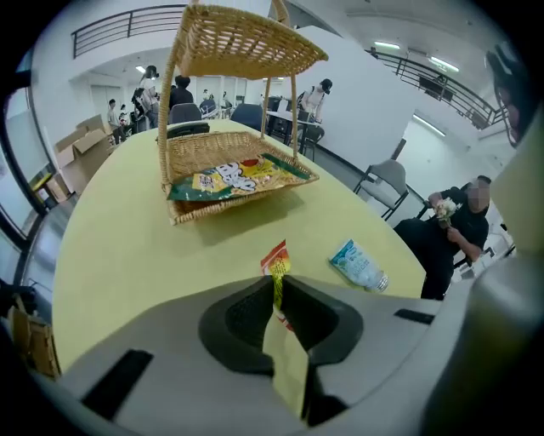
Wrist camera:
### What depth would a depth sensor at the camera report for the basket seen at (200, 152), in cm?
Somewhere near 25.6 cm.

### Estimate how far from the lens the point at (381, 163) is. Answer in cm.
Roughly 118.9 cm from the viewpoint.

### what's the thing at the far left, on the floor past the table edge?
It's an open cardboard box.

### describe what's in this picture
A gripper holds a small red and yellow packet over a pale yellow table with a wicker basket stand and a blue package on it, with people and chairs in the room behind.

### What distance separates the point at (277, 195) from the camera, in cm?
Close to 24.1 cm.

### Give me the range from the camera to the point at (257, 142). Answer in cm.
About 30.1 cm from the camera.

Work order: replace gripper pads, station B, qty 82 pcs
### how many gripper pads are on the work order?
82 pcs

